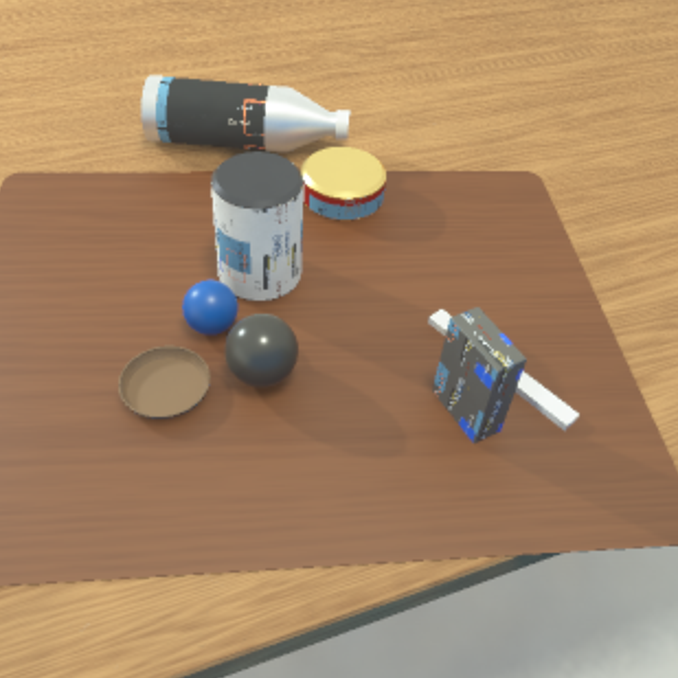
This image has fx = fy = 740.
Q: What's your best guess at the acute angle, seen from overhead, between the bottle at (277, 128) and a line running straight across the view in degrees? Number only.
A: 4
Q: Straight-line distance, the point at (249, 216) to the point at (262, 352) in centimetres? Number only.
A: 10.9
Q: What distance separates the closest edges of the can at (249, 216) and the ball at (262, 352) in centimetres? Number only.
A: 4.9
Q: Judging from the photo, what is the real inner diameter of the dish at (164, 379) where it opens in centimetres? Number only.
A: 6.6
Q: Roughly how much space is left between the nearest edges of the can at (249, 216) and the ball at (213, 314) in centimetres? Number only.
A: 1.4
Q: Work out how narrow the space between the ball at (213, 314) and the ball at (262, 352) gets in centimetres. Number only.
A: 1.7
